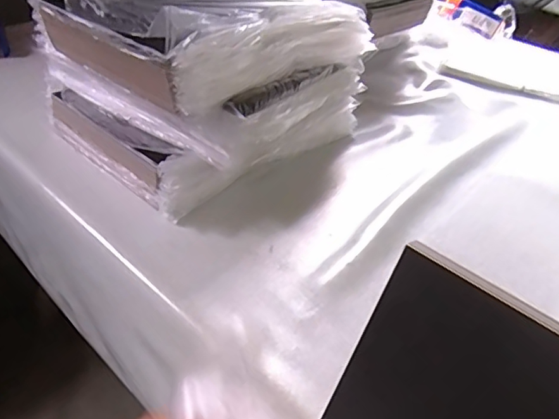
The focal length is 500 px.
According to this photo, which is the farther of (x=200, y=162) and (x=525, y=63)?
(x=525, y=63)

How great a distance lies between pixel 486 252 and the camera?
0.65 m

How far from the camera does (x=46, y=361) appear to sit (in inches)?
47.81

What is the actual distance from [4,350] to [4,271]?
19.2cm

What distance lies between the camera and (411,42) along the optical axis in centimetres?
120.7

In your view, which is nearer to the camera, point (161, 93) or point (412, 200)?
point (161, 93)

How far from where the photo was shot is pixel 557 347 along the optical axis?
381 mm

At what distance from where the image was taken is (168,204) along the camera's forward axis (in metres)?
0.60

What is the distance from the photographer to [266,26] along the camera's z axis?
2.039ft

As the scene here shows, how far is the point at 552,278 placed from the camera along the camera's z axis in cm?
62.1

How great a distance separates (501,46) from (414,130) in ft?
1.51

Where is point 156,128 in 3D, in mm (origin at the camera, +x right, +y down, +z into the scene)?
(-160, -106, 643)

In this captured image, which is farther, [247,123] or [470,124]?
[470,124]

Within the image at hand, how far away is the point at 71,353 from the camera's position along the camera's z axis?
1235 millimetres

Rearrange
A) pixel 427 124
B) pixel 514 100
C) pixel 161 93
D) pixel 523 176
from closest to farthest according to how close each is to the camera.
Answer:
pixel 161 93
pixel 523 176
pixel 427 124
pixel 514 100

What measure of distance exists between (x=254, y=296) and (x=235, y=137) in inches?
7.10

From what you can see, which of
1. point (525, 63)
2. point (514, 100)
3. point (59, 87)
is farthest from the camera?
point (525, 63)

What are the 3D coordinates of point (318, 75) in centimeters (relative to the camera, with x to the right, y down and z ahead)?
(5.3, -18.5, 69.1)

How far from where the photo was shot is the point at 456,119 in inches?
36.69

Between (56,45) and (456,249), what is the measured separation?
593mm

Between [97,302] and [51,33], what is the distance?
36.5 centimetres

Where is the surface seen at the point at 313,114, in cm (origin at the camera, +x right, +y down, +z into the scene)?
(4.7, -13.6, 71.5)

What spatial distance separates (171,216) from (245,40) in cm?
22.8
